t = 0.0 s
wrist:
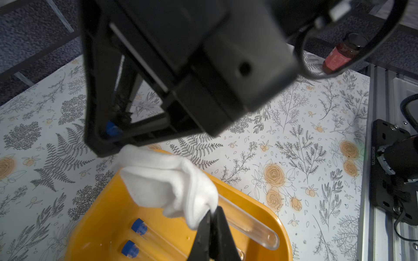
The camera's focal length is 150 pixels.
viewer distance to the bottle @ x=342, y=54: 362 millimetres.
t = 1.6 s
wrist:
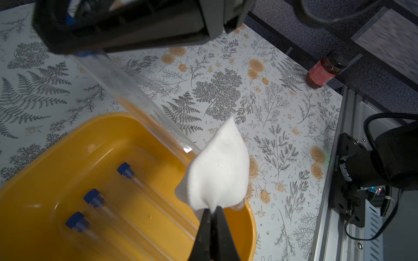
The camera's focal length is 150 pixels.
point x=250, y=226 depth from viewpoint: 175 millimetres.
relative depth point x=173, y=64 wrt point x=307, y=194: 54 millimetres.
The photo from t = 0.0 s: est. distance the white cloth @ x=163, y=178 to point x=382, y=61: 673 millimetres.
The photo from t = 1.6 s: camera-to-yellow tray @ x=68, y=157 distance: 171 millimetres.
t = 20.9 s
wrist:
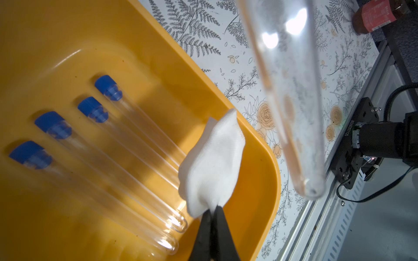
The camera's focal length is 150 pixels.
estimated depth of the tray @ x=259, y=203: 152 millimetres.
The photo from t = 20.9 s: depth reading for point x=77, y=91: 133 millimetres.
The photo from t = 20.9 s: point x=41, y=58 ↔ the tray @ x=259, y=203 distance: 226 millimetres.
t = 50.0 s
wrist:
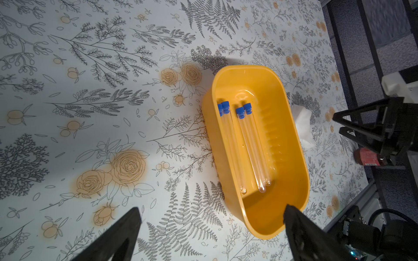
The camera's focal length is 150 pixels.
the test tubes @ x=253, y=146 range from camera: 291 millimetres.
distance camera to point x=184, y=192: 223 millimetres.
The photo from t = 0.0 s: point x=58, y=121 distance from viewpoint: 301 millimetres.
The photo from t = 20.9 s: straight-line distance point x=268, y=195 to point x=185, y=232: 101 millimetres.
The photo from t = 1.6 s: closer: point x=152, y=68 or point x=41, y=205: Point x=41, y=205.
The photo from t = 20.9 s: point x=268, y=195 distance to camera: 148 millimetres.
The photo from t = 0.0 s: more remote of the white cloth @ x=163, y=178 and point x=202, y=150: Point x=202, y=150.
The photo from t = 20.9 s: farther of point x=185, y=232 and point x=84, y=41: Point x=185, y=232.
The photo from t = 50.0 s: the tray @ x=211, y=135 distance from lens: 231 millimetres.
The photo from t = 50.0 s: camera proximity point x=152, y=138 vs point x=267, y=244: Point x=152, y=138.
